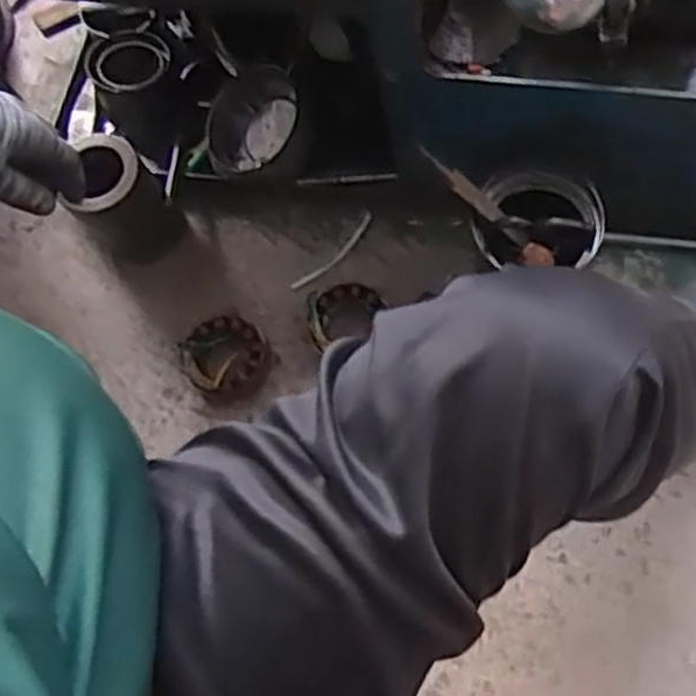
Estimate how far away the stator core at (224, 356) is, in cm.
88.1
